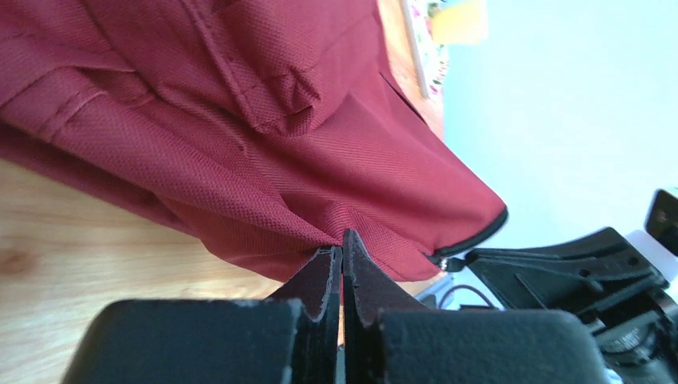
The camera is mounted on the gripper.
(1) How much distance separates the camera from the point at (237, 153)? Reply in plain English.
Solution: It's roughly 13.8 centimetres from the lens.
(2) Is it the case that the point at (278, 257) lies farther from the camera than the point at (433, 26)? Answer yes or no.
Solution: No.
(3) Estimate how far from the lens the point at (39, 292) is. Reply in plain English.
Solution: I'd estimate 14.3 centimetres.
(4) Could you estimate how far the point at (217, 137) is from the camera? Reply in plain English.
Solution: Around 13.7 centimetres.
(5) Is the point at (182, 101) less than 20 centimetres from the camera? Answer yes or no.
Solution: Yes.
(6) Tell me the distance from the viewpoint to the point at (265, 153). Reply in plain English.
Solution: Around 14.4 centimetres.
